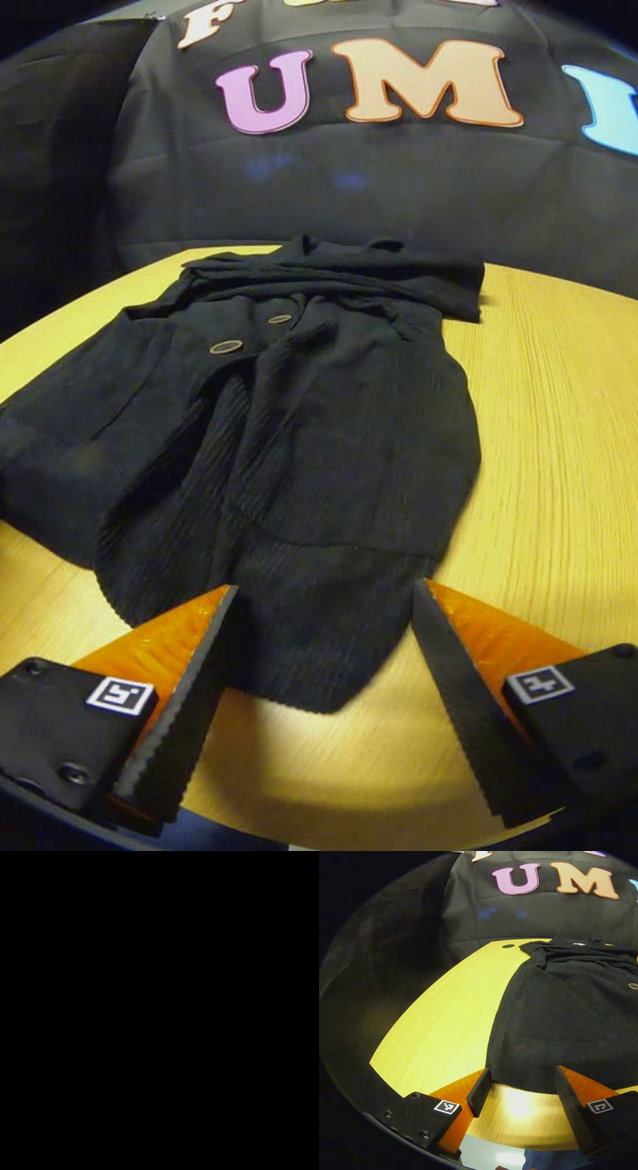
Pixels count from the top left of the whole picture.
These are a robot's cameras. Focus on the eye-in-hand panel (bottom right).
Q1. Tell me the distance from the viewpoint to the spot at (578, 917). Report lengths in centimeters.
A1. 41.2 cm

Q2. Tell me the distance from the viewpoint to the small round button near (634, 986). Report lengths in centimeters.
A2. 13.6 cm

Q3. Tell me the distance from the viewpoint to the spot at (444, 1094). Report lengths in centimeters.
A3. 8.8 cm

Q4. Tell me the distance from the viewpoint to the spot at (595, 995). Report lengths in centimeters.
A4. 16.8 cm

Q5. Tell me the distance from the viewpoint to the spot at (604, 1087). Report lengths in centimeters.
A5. 5.7 cm

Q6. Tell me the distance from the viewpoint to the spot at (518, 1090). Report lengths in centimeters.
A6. 11.9 cm

